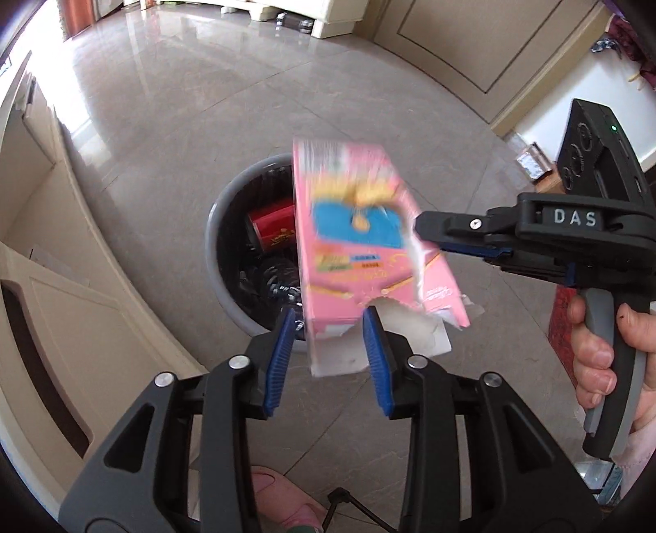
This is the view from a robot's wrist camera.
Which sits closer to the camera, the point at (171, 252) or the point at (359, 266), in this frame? point at (359, 266)
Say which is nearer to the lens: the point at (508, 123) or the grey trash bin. grey trash bin
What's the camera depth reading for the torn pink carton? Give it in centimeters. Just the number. 14.2
